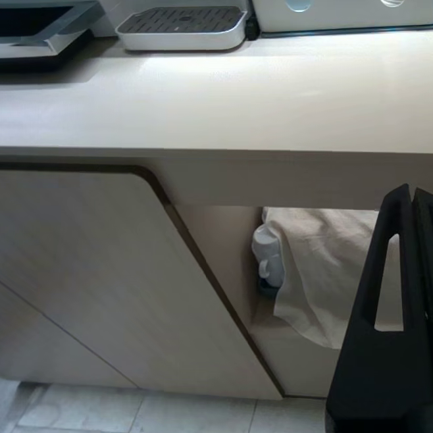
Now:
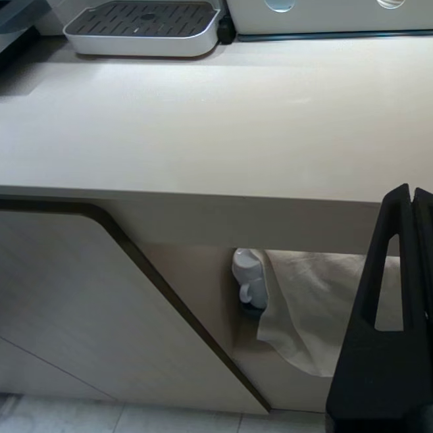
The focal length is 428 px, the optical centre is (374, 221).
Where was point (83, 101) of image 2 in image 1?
[133, 85]
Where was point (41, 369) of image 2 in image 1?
[72, 351]
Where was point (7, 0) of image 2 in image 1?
[71, 6]
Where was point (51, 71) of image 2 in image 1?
[104, 64]
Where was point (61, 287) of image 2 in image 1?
[105, 253]
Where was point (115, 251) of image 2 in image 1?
[157, 210]
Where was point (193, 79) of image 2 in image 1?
[225, 67]
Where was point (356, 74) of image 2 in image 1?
[363, 60]
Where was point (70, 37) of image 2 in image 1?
[121, 35]
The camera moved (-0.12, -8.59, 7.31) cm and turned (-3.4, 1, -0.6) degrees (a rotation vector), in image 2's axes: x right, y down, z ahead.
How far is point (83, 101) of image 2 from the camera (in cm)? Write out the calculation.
Match in image 1: (133, 85)
Lens distortion: small
Without the rotation = (133, 85) rotated by (3.4, -1, 0.6) degrees = (119, 52)
Disparity in y = 52 - 101 = -49 px
Pixels from centre = 52 - 221 = -169 px
Depth = (focal length × move down - pixels from centre × move ahead) / disparity = (428 × (-8.59) - (-169) × 7.31) / (-49) = (-3676.52 - (-1235.39)) / (-49) = -2441.13 / (-49) = 49.8 cm
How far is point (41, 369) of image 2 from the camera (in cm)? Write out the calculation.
Match in image 1: (72, 351)
Lens distortion: small
Without the rotation = (72, 351) rotated by (3.4, -1, 0.6) degrees = (64, 322)
Disparity in y = 322 - 369 = -47 px
Pixels from centre = 322 - 221 = 101 px
Depth = (focal length × move down - pixels from centre × move ahead) / disparity = (428 × (-8.59) - 101 × 7.31) / (-47) = (-3676.52 - 738.31) / (-47) = -4414.83 / (-47) = 93.9 cm
